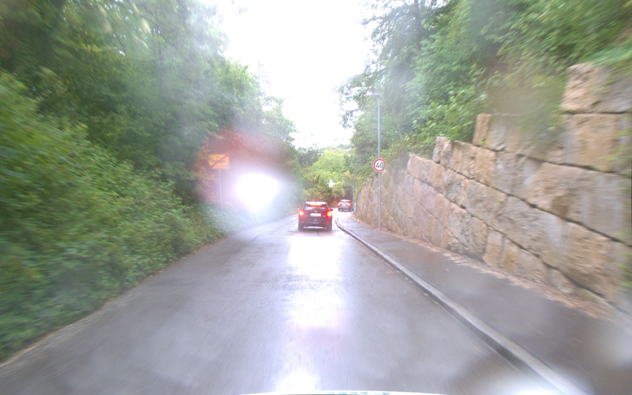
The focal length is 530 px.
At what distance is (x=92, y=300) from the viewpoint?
719 centimetres

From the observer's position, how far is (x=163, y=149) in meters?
18.0

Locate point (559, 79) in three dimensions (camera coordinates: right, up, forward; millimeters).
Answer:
(3558, 1632, 7940)

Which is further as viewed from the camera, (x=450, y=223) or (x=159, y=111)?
(x=159, y=111)

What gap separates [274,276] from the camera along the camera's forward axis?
1036cm

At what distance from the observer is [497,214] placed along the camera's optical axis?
10.3 m

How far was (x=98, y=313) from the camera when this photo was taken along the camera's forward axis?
726cm

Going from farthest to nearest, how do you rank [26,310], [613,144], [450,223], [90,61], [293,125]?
[293,125] > [90,61] > [450,223] > [613,144] > [26,310]

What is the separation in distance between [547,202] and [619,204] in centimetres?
179

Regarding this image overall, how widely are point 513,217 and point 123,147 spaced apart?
12.2 meters

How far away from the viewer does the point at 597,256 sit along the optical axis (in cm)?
674

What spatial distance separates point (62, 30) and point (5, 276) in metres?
2.66

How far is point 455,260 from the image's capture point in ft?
37.5

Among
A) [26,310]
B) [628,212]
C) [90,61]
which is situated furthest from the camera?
[90,61]

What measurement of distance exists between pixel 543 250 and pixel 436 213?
7.01 meters

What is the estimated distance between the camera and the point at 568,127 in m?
7.77

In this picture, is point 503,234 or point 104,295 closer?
point 104,295

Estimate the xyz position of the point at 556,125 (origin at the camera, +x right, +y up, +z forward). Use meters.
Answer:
(3.42, 0.96, 7.73)

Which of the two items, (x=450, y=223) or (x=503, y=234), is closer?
(x=503, y=234)

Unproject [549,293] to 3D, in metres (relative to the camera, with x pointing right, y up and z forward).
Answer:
(3.08, -1.28, 7.16)

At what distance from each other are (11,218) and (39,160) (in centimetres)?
127

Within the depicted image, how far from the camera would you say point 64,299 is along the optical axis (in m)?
6.54

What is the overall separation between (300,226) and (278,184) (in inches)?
823
